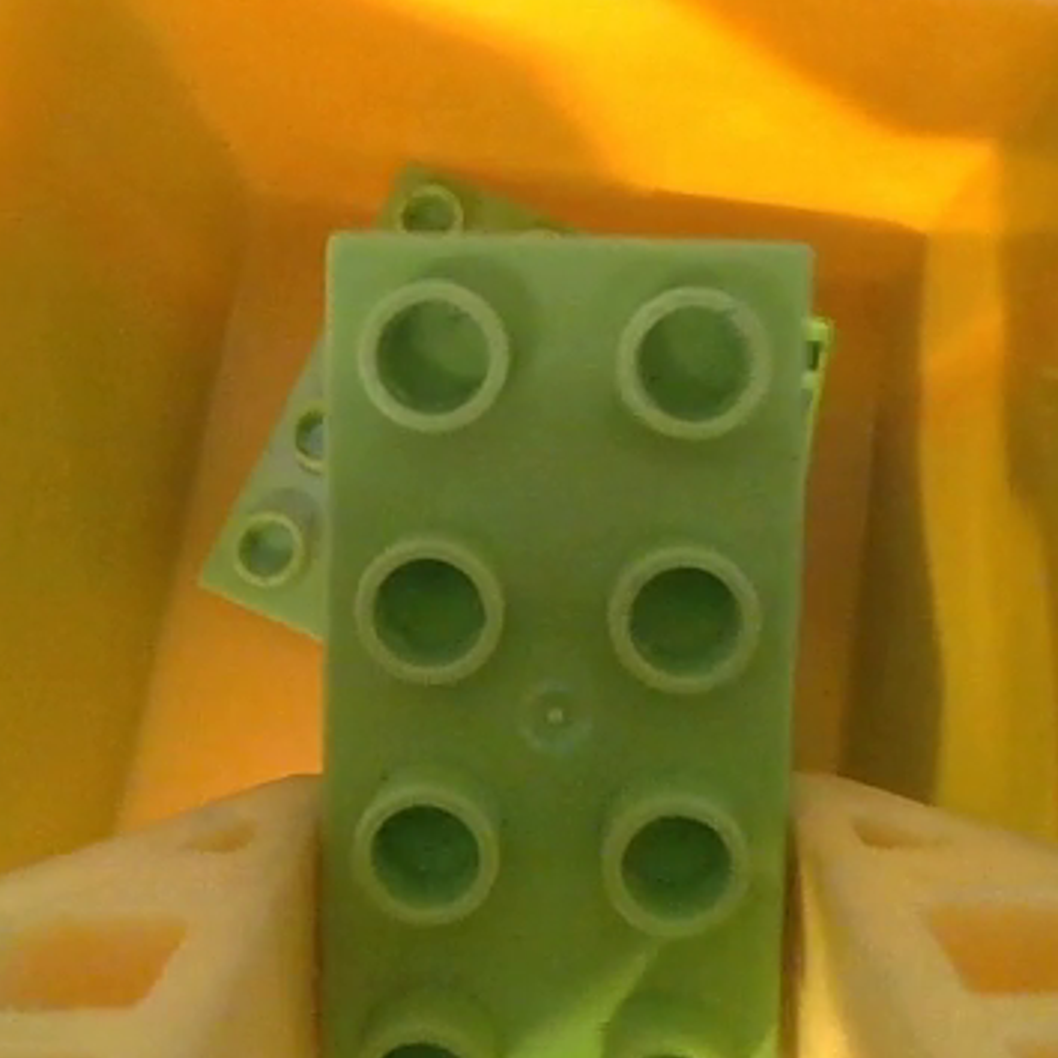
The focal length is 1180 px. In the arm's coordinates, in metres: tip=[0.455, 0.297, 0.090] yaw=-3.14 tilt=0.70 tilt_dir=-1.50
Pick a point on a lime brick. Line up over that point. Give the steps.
Lime brick: pixel (554, 647)
Where the gripper would land: (558, 833)
Gap right in the picture ≈ 0.000 m
Gap up in the picture ≈ 0.014 m
Picture right, in the arm's axes = (cos(yaw), sin(yaw)) = (cos(-3.14), sin(-3.14)) = (-1.000, -0.002)
Picture up, in the arm's axes = (-sin(yaw), cos(yaw)) = (0.002, -1.000)
Move = gap right * picture right + gap up * picture up = 0.000 * (-1.000, -0.002) + 0.014 * (0.002, -1.000) = (0.000, -0.014) m
Goal = tip + move = (0.455, 0.297) + (0.000, -0.014) = (0.455, 0.283) m
Distance to move = sqrt(0.000^2 + (-0.014)^2) = 0.014 m
Lined up to begin with (within 0.02 m)? 0.014 < 0.02, so yes
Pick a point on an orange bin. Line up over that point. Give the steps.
Orange bin: pixel (43, 258)
Where the gripper would land: (558, 833)
Gap right in the picture ≈ -0.054 m
Gap up in the picture ≈ 0.054 m
Picture right, in the arm's axes = (cos(yaw), sin(yaw)) = (cos(-3.14), sin(-3.14)) = (-1.000, -0.002)
Picture up, in the arm's axes = (-sin(yaw), cos(yaw)) = (0.002, -1.000)
Move = gap right * picture right + gap up * picture up = -0.054 * (-1.000, -0.002) + 0.054 * (0.002, -1.000) = (0.054, -0.054) m
Goal = tip + move = (0.455, 0.297) + (0.054, -0.054) = (0.509, 0.243) m
Distance to move = sqrt(0.054^2 + (-0.054)^2) = 0.076 m
Lined up to begin with (within 0.02 m)? 0.076 >= 0.02, so no
